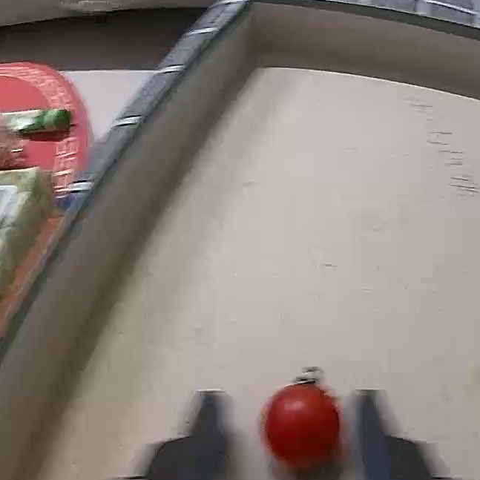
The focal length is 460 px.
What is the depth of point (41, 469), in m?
0.125
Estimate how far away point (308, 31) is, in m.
0.211
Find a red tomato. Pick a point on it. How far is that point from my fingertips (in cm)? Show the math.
Where the fingertips would meet: pixel (288, 405), depth ≈ 13.1 cm
Red tomato: pixel (303, 429), depth ≈ 11.1 cm
Forward = object depth − fingertip depth = 11.1 − 13.1 = -2.0 cm
Right of the fingertips ≈ 0.4 cm
Down from the fingertips ≈ 0.1 cm
Total distance = √(forward² + right² + down²) = √((-2.0)² + 0.4² + 0.1²) = 2.0 cm
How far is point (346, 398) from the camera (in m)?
0.134
